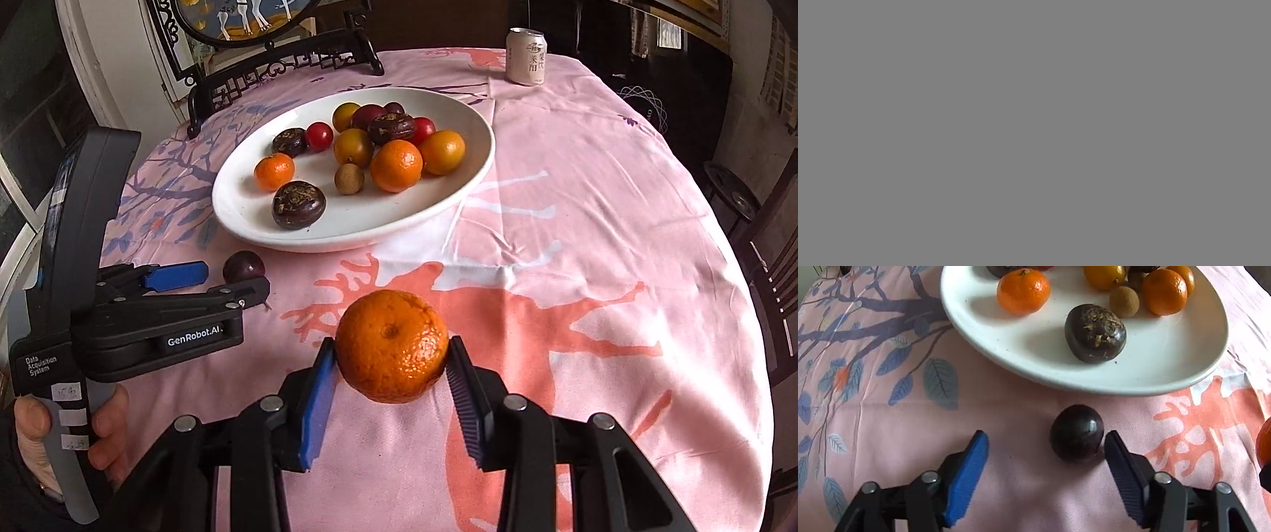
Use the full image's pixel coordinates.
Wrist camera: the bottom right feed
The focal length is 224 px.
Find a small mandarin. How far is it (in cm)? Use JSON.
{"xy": [1023, 291], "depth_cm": 14.3}
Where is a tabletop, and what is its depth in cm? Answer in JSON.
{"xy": [1045, 526], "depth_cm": 9.8}
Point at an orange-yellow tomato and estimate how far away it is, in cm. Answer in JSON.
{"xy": [1104, 269], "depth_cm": 16.3}
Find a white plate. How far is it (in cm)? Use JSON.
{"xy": [1172, 363], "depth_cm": 14.4}
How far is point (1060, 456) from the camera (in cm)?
11.1
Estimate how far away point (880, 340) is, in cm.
15.7
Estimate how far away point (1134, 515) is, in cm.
6.8
